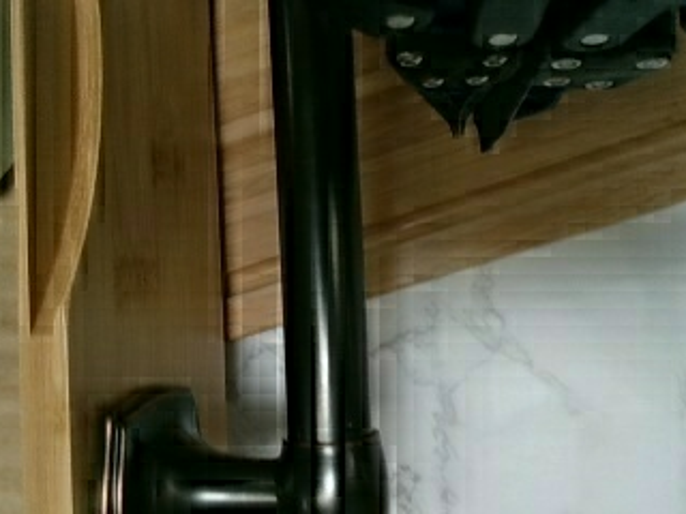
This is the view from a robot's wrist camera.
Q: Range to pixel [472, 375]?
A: about 24.4cm
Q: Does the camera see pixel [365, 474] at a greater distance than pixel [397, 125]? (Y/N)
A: N
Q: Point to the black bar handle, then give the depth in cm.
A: [316, 266], 16.6cm
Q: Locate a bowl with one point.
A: This image doesn't seem to have a bowl in it.
